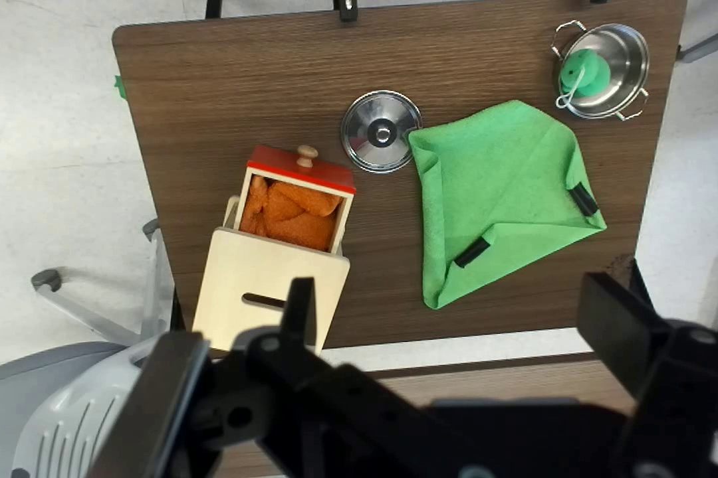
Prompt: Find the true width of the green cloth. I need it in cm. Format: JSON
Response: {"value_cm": 21.0}

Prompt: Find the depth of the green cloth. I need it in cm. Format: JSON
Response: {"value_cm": 61.8}

